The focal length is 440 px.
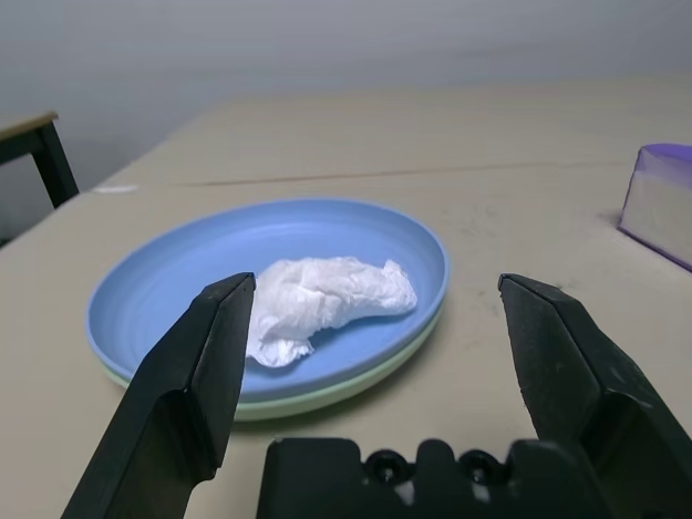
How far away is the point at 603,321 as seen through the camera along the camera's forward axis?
23.2cm

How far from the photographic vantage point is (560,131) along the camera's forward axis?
1.869 ft

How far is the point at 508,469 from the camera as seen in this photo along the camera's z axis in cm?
5.7

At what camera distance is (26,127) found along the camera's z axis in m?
0.988

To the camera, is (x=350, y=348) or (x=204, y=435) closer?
(x=204, y=435)

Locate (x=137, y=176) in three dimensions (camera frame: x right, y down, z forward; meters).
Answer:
(-0.259, -0.104, 0.540)

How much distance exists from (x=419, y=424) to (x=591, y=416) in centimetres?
11.4

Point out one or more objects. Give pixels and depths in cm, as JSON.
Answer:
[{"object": "pale green plate", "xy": [359, 381], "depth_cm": 17.8}]

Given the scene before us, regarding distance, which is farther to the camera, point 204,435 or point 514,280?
point 514,280

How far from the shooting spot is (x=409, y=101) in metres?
0.843

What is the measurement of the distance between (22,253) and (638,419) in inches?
17.11

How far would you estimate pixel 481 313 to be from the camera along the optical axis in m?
0.246

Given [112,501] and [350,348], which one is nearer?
[112,501]

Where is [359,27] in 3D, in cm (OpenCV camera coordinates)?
(3.7, -64.3, 119.2)

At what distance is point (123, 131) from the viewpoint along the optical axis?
1423 millimetres

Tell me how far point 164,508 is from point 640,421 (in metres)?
0.081

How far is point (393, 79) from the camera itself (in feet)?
4.105

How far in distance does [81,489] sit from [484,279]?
251 mm
